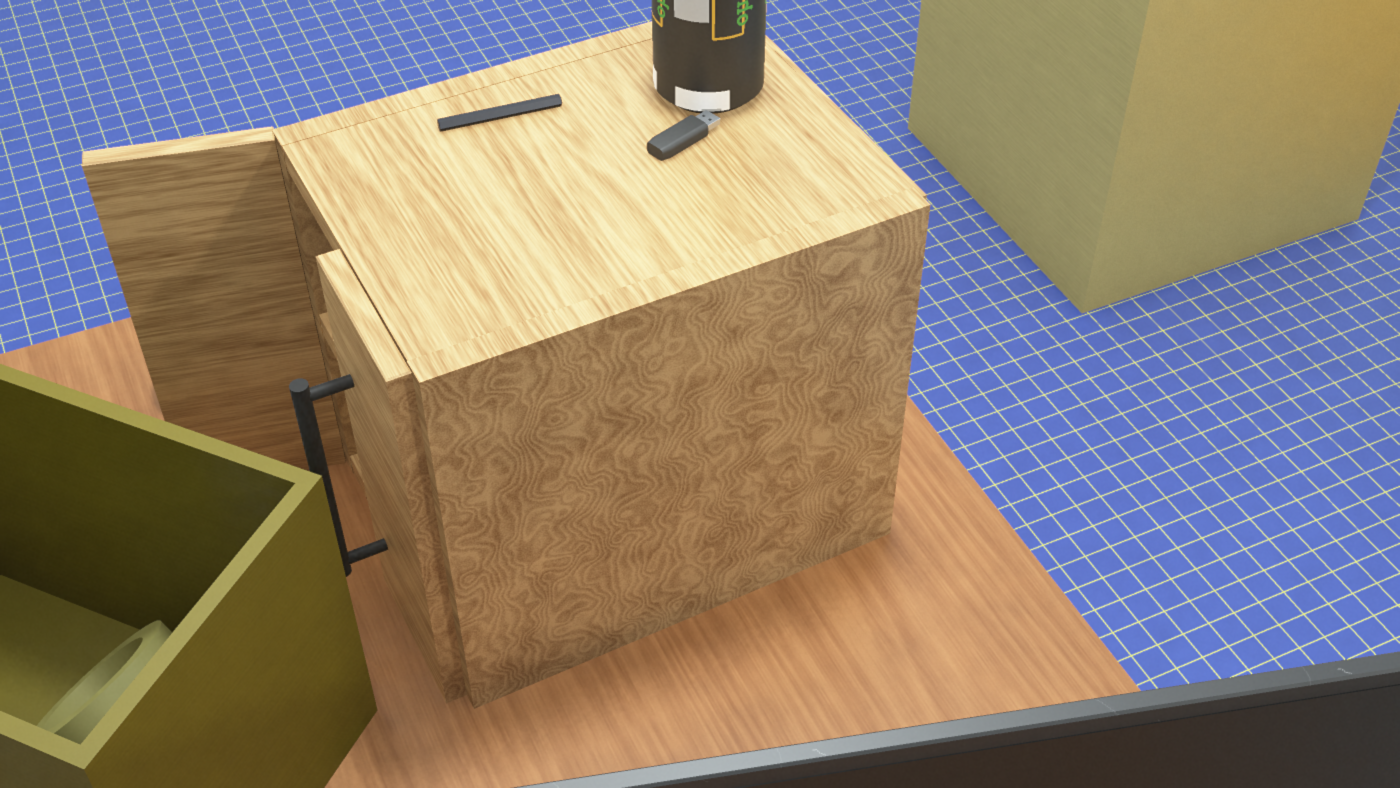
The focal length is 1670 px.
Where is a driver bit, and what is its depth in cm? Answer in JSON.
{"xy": [499, 112], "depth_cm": 101.0}
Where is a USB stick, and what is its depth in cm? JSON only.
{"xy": [681, 135], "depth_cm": 98.6}
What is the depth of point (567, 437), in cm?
93.3
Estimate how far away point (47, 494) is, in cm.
102.3
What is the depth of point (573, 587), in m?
1.024
